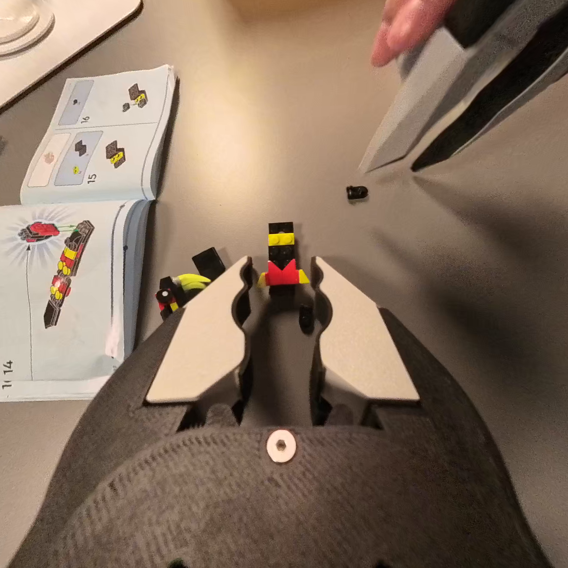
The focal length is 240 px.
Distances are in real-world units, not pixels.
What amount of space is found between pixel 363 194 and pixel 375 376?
13.3cm

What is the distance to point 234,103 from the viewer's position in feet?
0.655

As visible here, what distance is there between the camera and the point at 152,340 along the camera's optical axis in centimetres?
7.9

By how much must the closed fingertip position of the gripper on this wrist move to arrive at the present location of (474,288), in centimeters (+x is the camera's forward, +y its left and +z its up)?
(-0.8, -11.5, -1.8)

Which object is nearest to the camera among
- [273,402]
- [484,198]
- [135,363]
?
[135,363]

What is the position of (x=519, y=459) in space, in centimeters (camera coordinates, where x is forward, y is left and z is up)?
(11.9, -11.7, -8.7)

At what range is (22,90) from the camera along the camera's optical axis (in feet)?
0.697

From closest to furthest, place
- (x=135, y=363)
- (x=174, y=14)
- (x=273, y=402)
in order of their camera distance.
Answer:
1. (x=135, y=363)
2. (x=273, y=402)
3. (x=174, y=14)

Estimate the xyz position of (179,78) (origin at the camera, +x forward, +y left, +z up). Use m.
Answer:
(0.212, 0.093, 0.182)

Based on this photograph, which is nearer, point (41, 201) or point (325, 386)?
point (325, 386)

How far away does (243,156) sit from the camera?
18.3 centimetres

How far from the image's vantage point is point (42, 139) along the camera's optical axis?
199 mm

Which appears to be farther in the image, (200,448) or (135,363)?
(135,363)

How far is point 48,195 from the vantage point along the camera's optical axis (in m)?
0.176

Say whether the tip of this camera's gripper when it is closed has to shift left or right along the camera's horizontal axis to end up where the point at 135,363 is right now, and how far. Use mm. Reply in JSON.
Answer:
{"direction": "left", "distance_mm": 45}

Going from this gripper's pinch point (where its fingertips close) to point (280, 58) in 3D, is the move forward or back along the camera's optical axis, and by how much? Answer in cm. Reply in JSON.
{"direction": "forward", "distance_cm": 6.0}

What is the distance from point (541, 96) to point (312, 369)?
269 mm

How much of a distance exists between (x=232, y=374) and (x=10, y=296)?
16.6cm

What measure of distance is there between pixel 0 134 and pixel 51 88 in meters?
0.061

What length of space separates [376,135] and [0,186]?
276 mm

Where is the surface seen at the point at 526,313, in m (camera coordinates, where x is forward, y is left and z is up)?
(0.138, -0.141, -0.017)

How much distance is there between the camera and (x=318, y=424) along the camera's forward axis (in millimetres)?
128

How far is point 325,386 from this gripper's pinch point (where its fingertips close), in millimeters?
93

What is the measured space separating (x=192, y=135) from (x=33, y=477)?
24.0 centimetres

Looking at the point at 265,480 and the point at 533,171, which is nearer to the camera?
the point at 265,480

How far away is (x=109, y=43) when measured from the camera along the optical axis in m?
0.231

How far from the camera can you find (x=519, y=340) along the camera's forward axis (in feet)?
0.441
